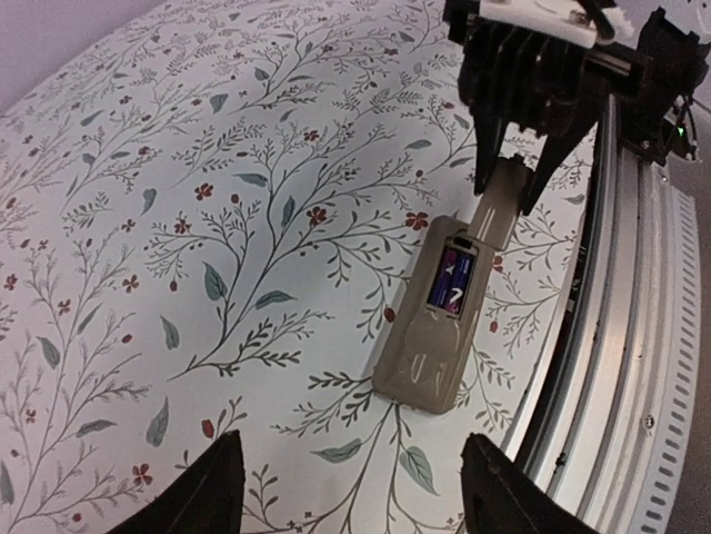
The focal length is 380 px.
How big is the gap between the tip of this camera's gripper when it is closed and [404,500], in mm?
124

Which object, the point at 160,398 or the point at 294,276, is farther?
the point at 294,276

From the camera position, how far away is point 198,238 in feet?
0.863

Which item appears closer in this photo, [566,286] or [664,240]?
[566,286]

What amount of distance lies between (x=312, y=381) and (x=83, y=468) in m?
0.166

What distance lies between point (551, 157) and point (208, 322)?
0.726ft

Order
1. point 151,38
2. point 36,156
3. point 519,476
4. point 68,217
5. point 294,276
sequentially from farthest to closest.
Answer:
point 151,38 > point 36,156 > point 68,217 > point 294,276 > point 519,476

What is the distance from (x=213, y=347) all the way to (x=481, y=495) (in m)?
0.188

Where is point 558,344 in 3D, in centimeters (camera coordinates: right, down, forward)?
(14.4, 5.7, 23.4)

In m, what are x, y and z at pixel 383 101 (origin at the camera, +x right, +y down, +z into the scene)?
(0.031, -0.156, 0.348)

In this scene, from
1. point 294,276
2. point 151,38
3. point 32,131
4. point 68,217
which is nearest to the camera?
point 294,276

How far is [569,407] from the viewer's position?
0.685 ft

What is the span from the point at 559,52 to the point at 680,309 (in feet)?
0.978

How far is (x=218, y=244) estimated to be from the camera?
0.261 meters

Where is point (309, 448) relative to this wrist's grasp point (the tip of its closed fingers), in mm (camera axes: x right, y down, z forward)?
(-25, 54, 102)

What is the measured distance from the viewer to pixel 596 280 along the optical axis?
256 mm

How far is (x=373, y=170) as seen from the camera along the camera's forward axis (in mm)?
300

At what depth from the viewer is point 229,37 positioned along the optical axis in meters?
0.419

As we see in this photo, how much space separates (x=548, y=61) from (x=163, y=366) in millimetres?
248

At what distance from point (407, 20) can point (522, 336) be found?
1.464 ft

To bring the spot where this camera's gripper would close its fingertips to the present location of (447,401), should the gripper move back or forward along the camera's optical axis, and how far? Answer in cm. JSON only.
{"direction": "forward", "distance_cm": 10.2}

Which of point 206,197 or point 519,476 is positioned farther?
point 206,197

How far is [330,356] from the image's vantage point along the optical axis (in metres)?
0.224

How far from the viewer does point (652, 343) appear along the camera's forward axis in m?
0.228

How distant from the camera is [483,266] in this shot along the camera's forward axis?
234 millimetres

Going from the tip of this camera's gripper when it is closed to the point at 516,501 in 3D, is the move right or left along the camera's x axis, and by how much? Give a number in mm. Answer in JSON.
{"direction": "right", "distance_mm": 32}

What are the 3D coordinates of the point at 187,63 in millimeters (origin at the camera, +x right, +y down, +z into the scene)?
(-200, -239, 386)
